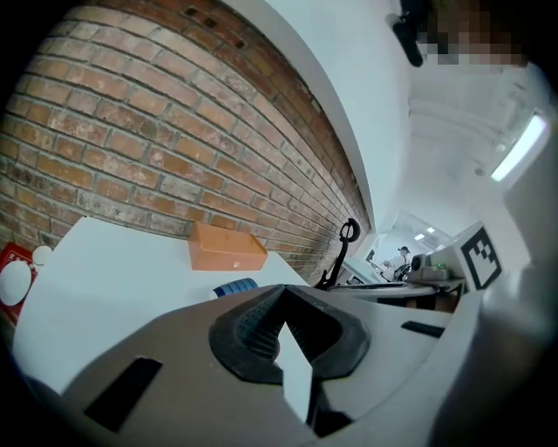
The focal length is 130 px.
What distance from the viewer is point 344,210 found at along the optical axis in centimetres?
107.6

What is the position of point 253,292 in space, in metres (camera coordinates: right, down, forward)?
(-0.021, 0.054, 0.094)

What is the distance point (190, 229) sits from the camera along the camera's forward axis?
15.10 inches

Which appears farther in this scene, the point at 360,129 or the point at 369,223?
the point at 369,223

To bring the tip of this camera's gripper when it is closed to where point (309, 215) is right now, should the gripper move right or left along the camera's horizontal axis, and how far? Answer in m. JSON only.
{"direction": "right", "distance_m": 0.157}

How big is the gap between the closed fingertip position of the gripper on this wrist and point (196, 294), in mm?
263

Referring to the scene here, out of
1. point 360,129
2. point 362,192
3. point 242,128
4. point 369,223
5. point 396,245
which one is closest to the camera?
point 242,128

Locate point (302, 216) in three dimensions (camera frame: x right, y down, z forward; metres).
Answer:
(0.124, -0.031, 0.736)

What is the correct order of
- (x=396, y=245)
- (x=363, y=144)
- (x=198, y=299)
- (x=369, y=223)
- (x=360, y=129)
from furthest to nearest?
(x=396, y=245) → (x=369, y=223) → (x=363, y=144) → (x=360, y=129) → (x=198, y=299)

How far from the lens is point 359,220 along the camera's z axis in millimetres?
1542

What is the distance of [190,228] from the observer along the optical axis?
15.04 inches

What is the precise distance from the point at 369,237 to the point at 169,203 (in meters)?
2.97

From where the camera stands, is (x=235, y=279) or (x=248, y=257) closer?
(x=235, y=279)

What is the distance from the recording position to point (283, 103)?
37.0 cm

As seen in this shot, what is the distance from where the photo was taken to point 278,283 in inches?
18.21

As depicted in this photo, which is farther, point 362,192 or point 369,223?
point 369,223

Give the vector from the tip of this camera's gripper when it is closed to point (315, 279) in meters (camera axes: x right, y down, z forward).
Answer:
(0.403, 0.638, 1.374)

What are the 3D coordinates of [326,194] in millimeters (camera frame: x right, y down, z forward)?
(282, -175, 783)

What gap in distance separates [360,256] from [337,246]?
1469 millimetres

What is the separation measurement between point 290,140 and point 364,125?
37.9cm

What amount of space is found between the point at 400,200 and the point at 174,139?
133.29 inches

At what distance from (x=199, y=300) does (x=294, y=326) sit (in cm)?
25.6

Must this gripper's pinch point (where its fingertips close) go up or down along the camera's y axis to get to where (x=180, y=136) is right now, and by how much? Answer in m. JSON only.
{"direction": "up", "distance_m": 0.276}

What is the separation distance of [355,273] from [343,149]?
141.3 cm

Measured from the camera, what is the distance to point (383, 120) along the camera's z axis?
1.915 feet

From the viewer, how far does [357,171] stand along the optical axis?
74.5 cm

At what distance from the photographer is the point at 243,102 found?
30.2 centimetres
